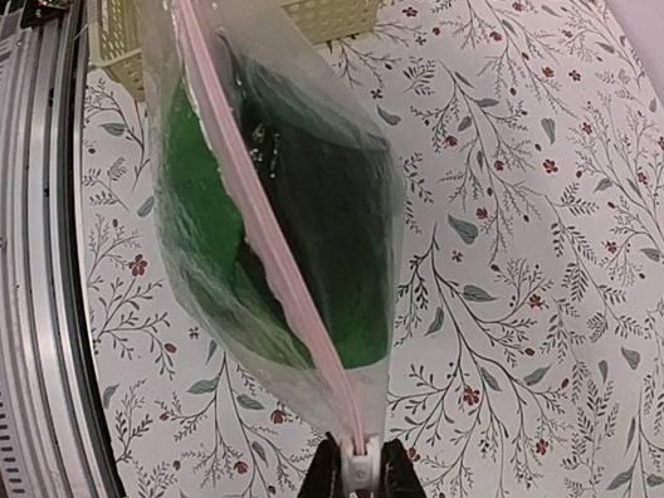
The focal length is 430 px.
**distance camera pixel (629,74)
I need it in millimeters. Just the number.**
435

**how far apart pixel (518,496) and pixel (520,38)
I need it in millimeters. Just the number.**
497

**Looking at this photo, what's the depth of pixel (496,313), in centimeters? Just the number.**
36.1

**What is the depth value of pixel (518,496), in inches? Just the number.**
12.7

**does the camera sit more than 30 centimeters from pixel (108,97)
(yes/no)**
yes

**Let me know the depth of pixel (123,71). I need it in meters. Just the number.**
0.335

